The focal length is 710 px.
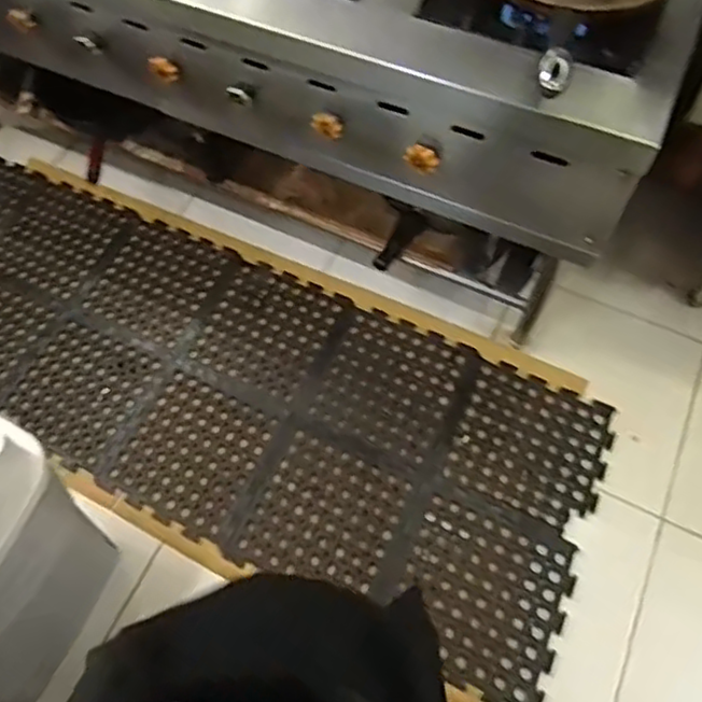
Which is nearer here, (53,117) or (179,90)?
(179,90)

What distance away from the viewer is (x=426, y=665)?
838 mm

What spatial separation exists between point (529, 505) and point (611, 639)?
242 mm

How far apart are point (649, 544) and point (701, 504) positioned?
13.4 centimetres

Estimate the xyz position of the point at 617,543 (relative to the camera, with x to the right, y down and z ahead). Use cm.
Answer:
(47.4, 33.7, 139.6)

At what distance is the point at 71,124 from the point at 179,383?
660 millimetres

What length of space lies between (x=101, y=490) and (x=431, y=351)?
0.73 metres

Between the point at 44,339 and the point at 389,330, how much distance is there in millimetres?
763

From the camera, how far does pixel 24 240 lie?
1669 mm

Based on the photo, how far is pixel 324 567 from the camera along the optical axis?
1.36m

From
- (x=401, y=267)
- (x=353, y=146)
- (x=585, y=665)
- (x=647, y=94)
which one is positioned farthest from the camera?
(x=401, y=267)

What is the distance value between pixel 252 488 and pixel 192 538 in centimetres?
14.4

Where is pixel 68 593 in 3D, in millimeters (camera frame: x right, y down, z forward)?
(-488, 410, 1252)

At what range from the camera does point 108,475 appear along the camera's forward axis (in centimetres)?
141.6

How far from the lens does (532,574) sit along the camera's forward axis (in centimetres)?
137.4

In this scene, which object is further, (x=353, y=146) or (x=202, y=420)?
(x=202, y=420)

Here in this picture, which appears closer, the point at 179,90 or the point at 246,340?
the point at 179,90

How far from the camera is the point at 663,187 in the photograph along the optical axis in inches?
62.14

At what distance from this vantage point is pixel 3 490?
0.84m

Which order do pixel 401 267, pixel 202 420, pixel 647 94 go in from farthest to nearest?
pixel 401 267 → pixel 202 420 → pixel 647 94

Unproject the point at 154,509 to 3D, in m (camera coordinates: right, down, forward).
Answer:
(-0.382, 0.299, 1.397)

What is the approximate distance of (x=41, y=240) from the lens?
5.482 feet

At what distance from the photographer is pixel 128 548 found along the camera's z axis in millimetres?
1361
